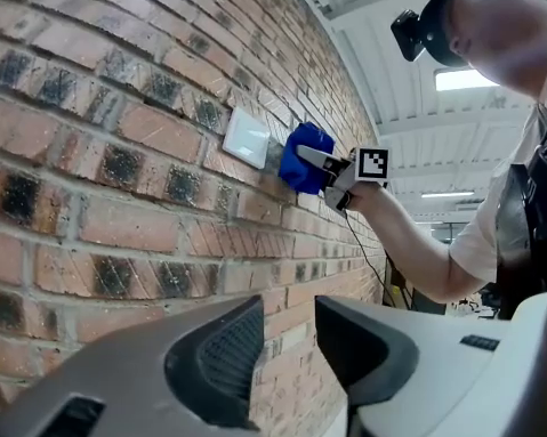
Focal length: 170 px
From the viewpoint of this photo, the cloth @ [307, 140] is 33.0 cm away.
The spot at [158, 269] has a depth from the camera of 19.1 cm.
In this image, the depth of the spot at [350, 134] is roughly 79.2 cm.
